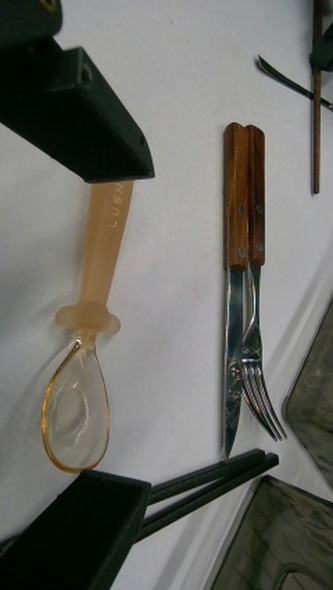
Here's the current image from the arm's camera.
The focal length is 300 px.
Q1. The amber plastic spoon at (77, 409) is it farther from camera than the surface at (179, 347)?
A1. no

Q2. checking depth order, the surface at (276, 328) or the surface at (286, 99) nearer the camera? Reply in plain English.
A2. The surface at (276, 328) is closest.

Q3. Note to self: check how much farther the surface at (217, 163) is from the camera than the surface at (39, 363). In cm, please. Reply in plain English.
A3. It's 7.7 cm farther away.

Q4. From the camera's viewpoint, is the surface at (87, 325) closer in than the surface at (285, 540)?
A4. yes

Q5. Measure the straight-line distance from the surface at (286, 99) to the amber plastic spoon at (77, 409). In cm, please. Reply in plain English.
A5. Best guess: 29.1 cm.

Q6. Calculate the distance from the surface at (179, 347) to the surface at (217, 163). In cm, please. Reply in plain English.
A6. 12.0 cm

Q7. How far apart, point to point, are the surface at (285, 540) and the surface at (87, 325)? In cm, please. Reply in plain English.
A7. Roughly 14.1 cm.

